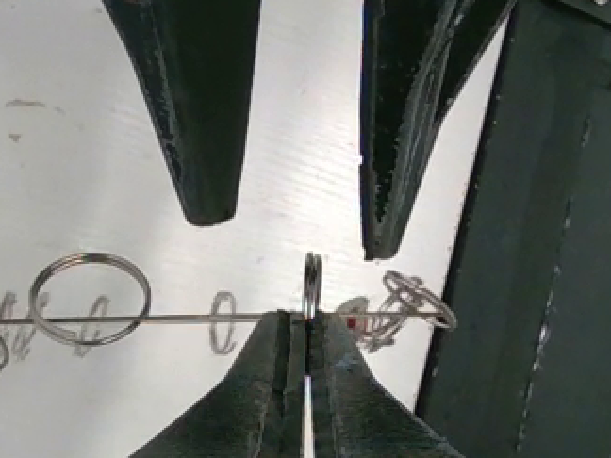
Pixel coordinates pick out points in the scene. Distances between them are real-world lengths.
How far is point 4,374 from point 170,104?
0.887ft

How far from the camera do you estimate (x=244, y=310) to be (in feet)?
1.349

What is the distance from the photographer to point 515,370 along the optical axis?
0.461m

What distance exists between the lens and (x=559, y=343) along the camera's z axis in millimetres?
471

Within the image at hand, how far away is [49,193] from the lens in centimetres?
38.2

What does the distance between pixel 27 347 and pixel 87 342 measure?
0.088 feet

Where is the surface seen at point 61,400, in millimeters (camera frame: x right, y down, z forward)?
(-113, 80, 381)

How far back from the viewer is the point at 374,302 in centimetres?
43.4

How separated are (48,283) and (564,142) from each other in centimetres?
29.7

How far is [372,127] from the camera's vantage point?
0.135m

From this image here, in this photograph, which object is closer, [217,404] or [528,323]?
[217,404]

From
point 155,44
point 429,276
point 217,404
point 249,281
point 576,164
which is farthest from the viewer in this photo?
point 576,164

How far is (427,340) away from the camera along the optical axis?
44.4 centimetres

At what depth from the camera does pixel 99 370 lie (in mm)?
387

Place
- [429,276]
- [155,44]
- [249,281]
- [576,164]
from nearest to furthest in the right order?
[155,44]
[249,281]
[429,276]
[576,164]

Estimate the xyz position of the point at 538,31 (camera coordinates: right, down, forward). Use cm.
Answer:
(13.5, -11.4, 47.2)

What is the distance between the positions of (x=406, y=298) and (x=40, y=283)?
0.611 feet

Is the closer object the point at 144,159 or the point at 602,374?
the point at 144,159

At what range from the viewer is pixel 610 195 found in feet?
1.592

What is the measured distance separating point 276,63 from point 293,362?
0.322 m

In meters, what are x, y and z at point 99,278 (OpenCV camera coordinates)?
(-0.097, 0.023, 0.388)

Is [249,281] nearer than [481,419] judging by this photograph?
Yes

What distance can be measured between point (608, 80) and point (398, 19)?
1.337ft
